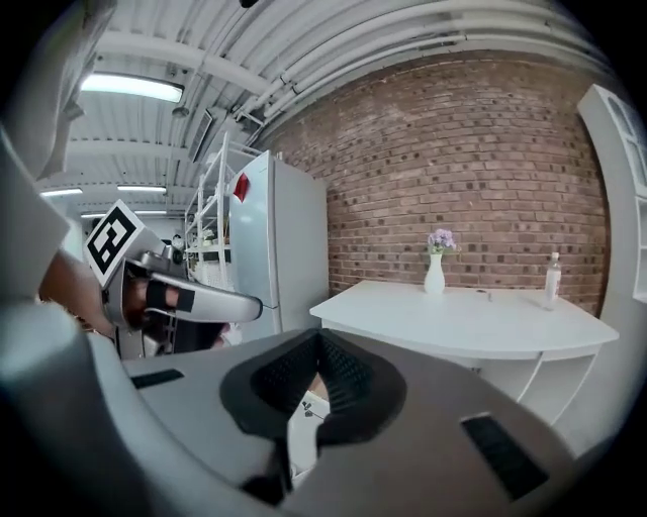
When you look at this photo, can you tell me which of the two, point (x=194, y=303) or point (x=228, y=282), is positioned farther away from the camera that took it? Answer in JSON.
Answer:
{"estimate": "point (x=228, y=282)"}
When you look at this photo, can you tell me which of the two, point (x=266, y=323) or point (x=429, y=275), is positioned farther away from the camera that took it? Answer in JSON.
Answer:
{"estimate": "point (x=266, y=323)"}
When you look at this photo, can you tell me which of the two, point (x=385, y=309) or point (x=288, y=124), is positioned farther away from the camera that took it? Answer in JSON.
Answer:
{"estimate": "point (x=288, y=124)"}
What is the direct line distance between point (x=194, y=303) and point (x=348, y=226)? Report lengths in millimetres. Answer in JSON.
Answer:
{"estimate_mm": 1106}
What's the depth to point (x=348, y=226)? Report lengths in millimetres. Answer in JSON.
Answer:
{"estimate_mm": 1132}
